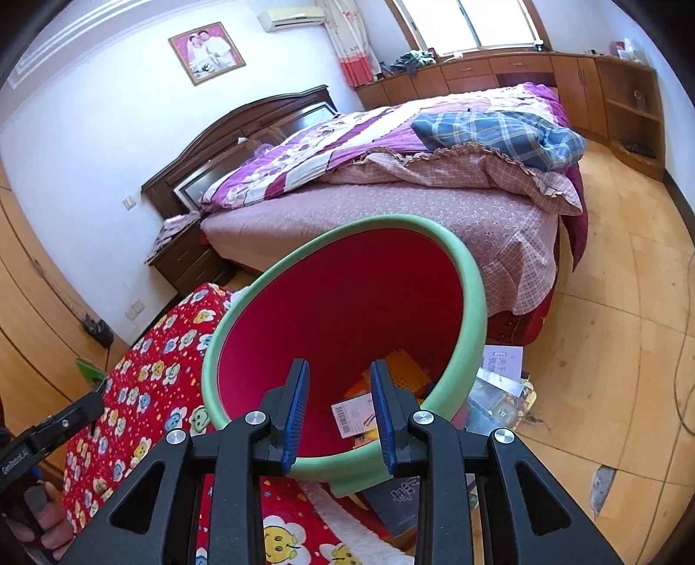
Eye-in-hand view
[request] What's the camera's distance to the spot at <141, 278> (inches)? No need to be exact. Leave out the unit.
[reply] 65
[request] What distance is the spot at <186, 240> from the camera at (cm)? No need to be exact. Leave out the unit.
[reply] 157
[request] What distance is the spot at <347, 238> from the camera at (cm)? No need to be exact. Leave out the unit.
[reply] 29
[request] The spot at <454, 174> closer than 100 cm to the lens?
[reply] yes
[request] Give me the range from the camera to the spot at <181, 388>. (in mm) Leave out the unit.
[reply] 254
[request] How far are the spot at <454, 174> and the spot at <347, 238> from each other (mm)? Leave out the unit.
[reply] 329
